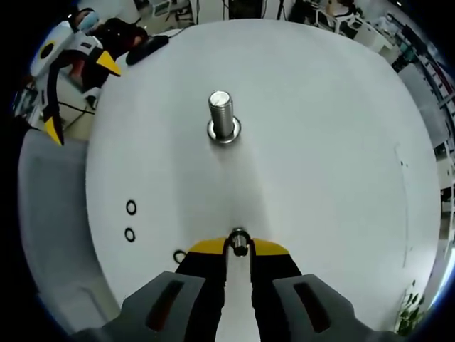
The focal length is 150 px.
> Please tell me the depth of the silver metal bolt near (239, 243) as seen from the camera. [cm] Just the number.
11.9
